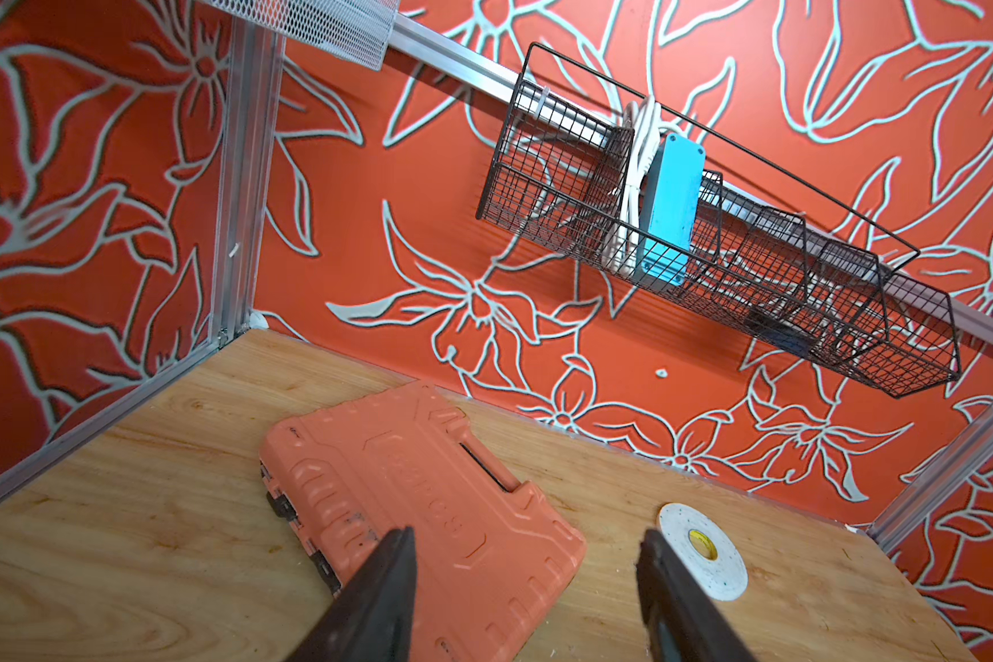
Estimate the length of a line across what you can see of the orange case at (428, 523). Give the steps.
Physical span: about 26.0 cm
Opposite edges: (338, 405), (522, 645)
Apparent span = sqrt((522 - 338)^2 + (645 - 405)^2) = 302 px
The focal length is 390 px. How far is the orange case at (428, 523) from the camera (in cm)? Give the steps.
Distance from the camera = focal length * physical span / apparent span = 390 * 26.0 / 302 = 33.6 cm
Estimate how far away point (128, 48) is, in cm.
30.8
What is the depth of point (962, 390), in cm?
66.2
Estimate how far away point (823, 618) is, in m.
0.50
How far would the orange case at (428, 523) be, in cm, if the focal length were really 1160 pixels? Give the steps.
Distance from the camera = focal length * physical span / apparent span = 1160 * 26.0 / 302 = 99.9 cm
